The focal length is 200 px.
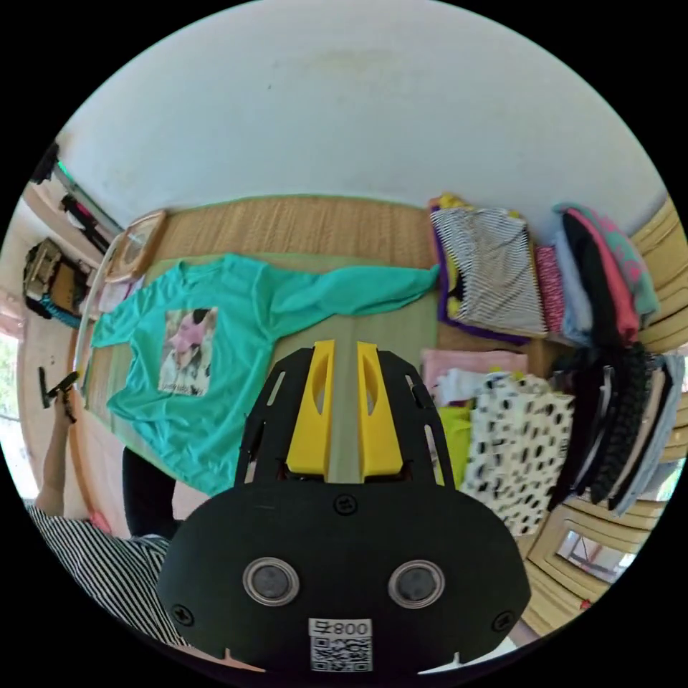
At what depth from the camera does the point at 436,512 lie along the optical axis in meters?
0.041

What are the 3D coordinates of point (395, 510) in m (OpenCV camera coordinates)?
(0.013, 0.043, 0.043)

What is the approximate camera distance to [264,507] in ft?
0.139

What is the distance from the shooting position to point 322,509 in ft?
0.142

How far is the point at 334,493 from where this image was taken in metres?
0.047

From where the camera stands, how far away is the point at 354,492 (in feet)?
0.156

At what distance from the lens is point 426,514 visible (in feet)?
0.136

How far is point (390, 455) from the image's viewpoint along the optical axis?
6.3cm

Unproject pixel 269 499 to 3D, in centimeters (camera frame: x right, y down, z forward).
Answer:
(-2.1, 4.2, 4.5)

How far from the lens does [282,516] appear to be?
1.61 inches

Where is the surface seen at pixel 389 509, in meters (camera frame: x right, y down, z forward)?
(0.012, 0.043, 0.043)

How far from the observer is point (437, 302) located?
0.460 m
